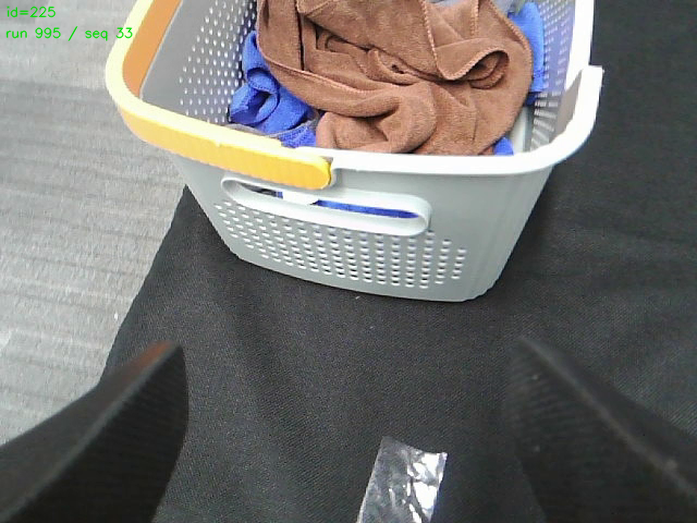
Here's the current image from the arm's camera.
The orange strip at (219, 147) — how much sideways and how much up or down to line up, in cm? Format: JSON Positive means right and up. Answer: {"right_cm": -6.1, "up_cm": 1.9}
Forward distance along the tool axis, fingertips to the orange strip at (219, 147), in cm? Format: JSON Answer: {"estimate_cm": 16.8}
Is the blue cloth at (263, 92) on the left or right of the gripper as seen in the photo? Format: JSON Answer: {"estimate": "left"}
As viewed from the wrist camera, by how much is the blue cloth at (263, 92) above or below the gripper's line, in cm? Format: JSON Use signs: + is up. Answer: {"up_cm": 2.5}
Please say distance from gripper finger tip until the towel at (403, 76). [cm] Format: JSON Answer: {"estimate_cm": 33.4}
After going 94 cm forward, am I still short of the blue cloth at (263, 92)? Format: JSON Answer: {"estimate": false}
